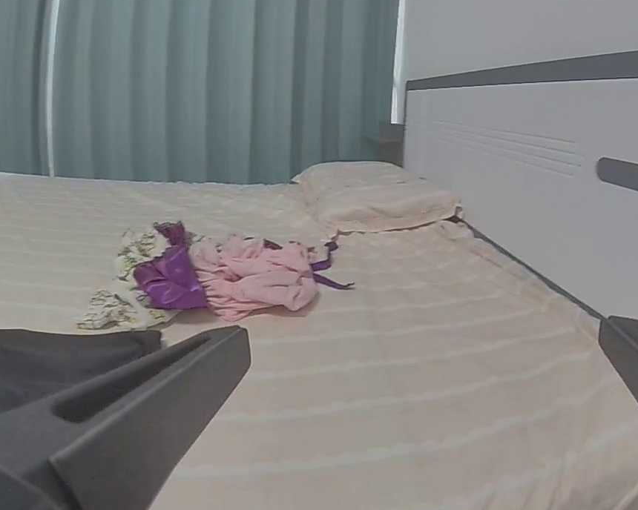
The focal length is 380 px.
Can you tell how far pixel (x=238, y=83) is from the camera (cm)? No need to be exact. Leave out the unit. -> 175
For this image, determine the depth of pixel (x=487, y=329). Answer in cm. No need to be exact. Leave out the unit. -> 61
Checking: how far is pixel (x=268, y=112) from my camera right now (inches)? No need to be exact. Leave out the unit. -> 72
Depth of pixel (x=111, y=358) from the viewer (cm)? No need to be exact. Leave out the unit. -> 51
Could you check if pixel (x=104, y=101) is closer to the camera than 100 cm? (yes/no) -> No.
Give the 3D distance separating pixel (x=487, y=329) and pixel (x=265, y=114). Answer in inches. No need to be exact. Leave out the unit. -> 61
